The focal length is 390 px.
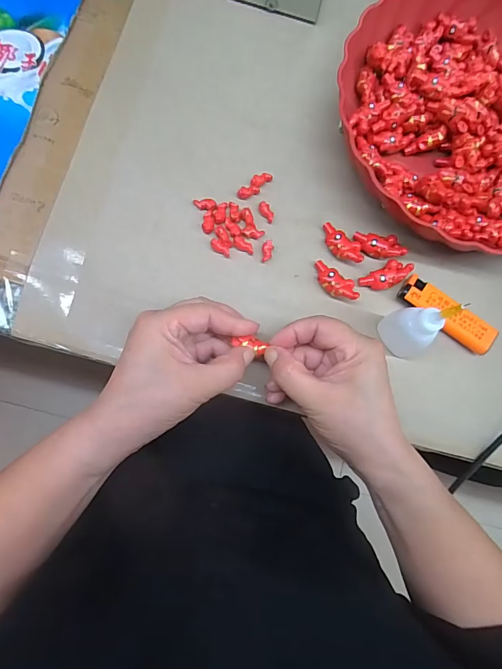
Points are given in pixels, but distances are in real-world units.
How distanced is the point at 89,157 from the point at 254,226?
146 mm

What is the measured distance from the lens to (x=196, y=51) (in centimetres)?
33.7

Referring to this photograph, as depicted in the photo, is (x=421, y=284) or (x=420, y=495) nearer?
(x=420, y=495)

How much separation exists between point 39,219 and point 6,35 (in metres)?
0.167

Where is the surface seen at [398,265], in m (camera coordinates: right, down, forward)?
(0.118, -0.056, 0.315)

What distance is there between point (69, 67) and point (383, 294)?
32.5 cm

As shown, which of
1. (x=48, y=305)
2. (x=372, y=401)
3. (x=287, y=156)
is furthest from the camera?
(x=287, y=156)

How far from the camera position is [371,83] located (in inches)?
13.15

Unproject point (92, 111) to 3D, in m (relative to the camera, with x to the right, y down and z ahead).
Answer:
(-0.133, -0.187, 0.327)

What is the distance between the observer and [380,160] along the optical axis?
0.325 meters

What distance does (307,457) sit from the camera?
35.2 cm

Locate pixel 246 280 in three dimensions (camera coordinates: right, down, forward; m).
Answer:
(-0.004, -0.043, 0.310)

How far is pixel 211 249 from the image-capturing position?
0.310 metres

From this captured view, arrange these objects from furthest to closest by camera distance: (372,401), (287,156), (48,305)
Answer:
(287,156) → (48,305) → (372,401)

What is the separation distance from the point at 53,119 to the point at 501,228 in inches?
14.71

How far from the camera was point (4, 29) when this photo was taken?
329mm

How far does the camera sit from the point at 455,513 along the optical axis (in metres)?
0.265

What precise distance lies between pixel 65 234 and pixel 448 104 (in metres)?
0.324

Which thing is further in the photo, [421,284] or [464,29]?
[464,29]

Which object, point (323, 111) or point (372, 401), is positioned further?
point (323, 111)

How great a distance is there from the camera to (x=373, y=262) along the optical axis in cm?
32.3

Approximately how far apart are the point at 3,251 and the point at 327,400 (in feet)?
0.878

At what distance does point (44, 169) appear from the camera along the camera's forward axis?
1.024 feet
